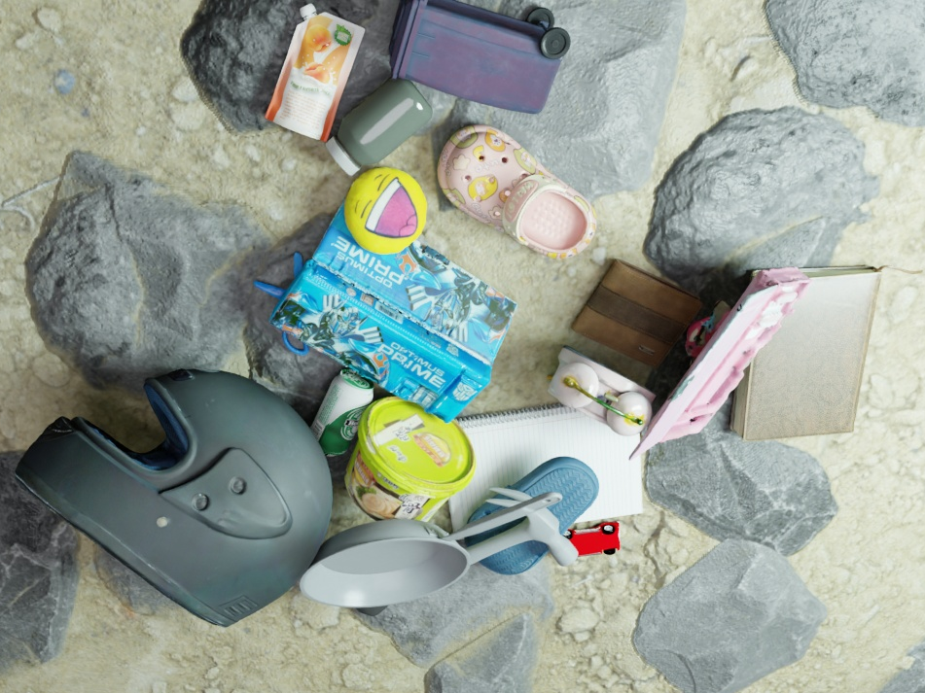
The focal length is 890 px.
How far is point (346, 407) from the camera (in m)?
1.03
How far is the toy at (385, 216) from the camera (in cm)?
96.3
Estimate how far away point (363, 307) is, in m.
0.96
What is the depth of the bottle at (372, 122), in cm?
92.5
